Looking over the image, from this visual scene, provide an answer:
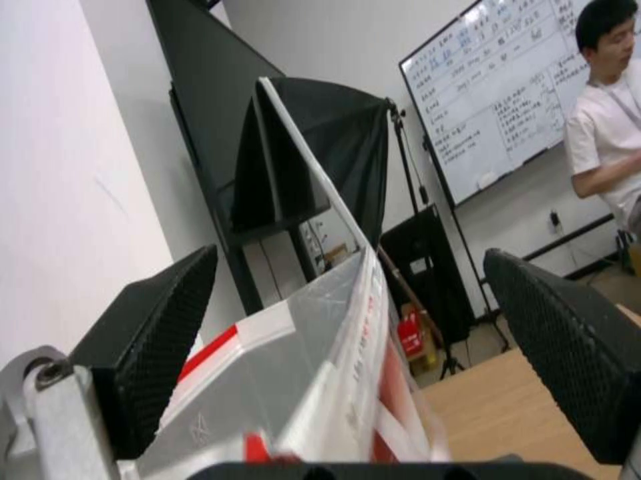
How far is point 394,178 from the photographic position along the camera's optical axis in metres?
2.590

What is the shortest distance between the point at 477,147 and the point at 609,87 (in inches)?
34.00

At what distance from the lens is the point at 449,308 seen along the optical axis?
2.621m

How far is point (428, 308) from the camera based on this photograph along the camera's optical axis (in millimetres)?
2653

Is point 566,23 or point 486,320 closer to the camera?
point 566,23

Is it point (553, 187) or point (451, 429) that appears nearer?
point (451, 429)

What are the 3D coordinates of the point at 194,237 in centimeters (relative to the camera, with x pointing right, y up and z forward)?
(-38.2, 0.7, 96.5)

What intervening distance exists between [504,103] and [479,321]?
127.5 centimetres

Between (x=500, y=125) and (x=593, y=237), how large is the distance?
0.966 metres

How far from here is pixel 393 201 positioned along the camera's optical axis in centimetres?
261.9

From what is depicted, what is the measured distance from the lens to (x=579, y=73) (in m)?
2.036

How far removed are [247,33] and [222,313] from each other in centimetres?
243.0

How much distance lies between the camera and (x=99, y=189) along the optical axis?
866mm

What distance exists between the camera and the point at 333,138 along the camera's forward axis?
125.1 centimetres

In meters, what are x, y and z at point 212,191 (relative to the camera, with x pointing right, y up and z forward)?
(-0.269, 0.090, 0.790)

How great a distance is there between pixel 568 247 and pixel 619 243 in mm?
298

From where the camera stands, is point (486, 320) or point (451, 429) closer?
point (451, 429)

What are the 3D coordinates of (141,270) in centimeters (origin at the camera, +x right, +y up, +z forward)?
(-48.6, -5.9, 86.5)

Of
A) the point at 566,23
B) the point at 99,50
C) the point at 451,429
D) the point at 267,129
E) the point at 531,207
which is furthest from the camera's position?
the point at 531,207

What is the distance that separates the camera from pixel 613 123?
1372mm

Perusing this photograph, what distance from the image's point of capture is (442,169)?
229.3cm

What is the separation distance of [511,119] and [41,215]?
247.3cm

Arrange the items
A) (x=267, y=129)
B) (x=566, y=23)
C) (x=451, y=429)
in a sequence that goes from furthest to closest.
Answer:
(x=566, y=23) > (x=267, y=129) > (x=451, y=429)
